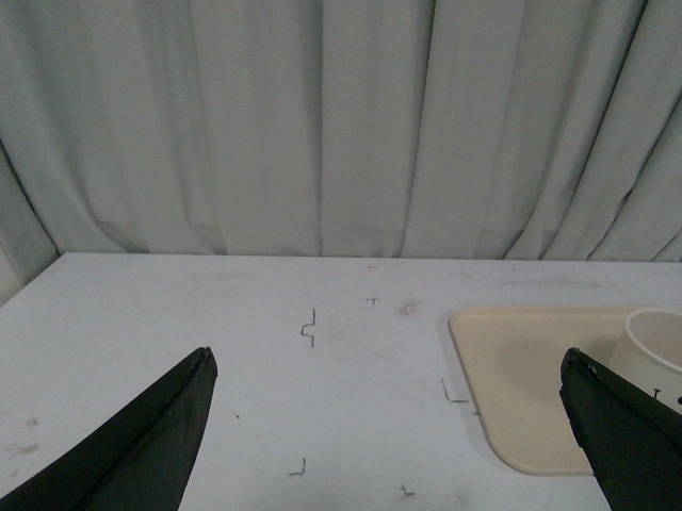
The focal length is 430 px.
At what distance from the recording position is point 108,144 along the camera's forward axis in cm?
54.4

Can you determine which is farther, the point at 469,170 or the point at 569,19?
the point at 469,170

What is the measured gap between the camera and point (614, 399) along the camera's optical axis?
8.1 centimetres

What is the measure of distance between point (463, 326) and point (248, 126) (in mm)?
359

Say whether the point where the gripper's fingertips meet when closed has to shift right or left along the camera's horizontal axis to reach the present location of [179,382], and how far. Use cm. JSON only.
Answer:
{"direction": "left", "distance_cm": 4.1}

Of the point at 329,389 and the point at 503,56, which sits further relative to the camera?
the point at 503,56

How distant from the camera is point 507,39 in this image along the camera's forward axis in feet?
1.525

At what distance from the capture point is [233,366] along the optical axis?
45.6cm

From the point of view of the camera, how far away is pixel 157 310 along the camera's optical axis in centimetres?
53.8

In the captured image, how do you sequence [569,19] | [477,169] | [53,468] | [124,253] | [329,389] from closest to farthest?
[53,468] < [329,389] < [569,19] < [477,169] < [124,253]

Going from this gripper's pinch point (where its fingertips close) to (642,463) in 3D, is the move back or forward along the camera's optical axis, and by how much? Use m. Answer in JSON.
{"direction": "back", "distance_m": 0.026}

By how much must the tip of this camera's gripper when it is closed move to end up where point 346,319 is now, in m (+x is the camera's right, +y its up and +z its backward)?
(-0.001, -0.051, -0.426)

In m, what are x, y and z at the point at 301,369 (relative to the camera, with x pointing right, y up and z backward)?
(-0.042, -0.115, -0.452)

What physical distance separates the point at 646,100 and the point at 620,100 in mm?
27

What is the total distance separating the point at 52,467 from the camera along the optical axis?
64 mm

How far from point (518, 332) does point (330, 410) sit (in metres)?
0.254

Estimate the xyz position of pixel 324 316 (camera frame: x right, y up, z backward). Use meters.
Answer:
(-0.020, -0.069, -0.533)

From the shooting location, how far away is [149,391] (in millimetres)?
81

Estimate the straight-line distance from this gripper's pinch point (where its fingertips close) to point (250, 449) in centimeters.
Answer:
31.3

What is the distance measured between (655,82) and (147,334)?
2.148 feet

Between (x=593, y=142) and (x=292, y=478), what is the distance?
52.5cm

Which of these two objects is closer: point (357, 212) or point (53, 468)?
point (53, 468)

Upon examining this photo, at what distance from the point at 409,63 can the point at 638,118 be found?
0.937 feet

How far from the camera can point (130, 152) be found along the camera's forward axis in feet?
1.760

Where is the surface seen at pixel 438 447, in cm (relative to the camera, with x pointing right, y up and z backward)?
(8.6, -16.3, -37.1)

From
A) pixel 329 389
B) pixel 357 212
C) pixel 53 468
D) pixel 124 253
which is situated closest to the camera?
pixel 53 468

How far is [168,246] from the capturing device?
0.644 m
